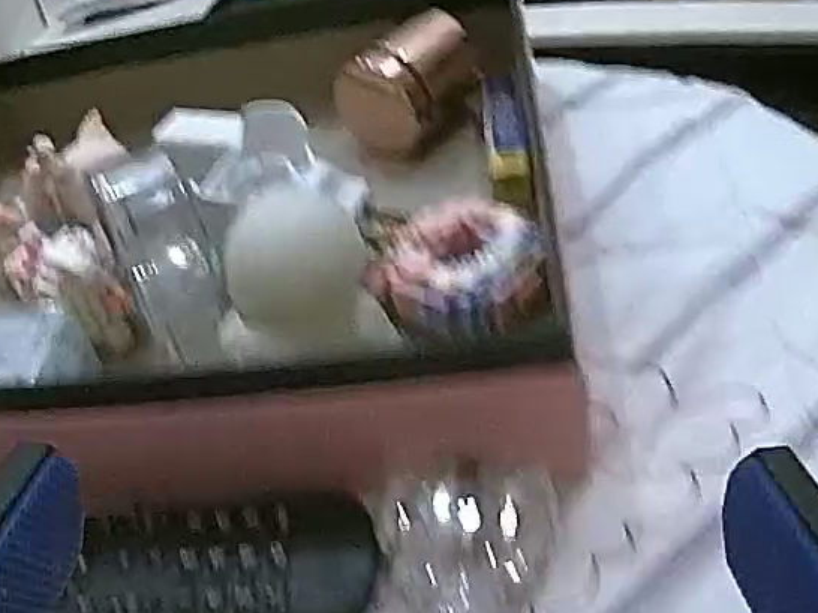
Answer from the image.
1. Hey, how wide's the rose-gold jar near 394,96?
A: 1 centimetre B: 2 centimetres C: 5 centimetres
C: 5 centimetres
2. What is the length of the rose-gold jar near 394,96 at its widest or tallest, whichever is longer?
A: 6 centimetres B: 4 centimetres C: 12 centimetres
A: 6 centimetres
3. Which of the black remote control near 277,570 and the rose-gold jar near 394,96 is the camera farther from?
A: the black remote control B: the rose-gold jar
B: the rose-gold jar
